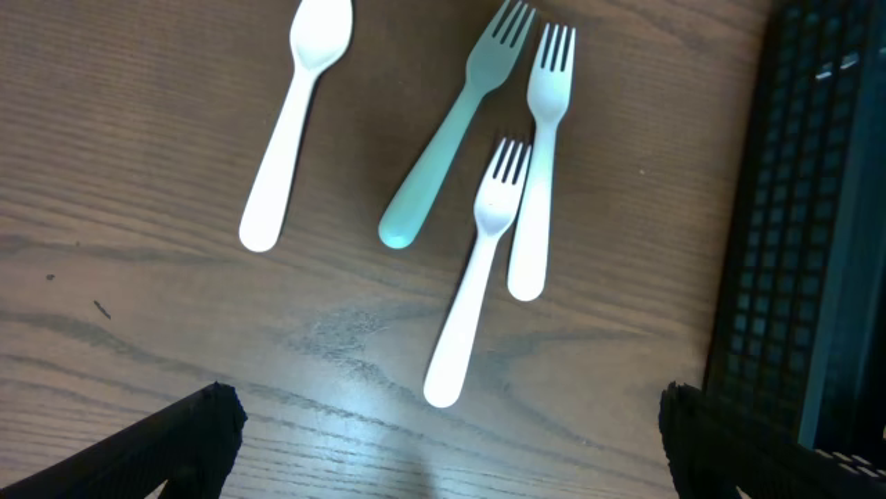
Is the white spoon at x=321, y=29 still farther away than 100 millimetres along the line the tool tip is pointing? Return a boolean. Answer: true
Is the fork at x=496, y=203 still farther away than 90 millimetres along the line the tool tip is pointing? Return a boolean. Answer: true
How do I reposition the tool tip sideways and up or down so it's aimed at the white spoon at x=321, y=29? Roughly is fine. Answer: left: 71 millimetres / up: 73 millimetres
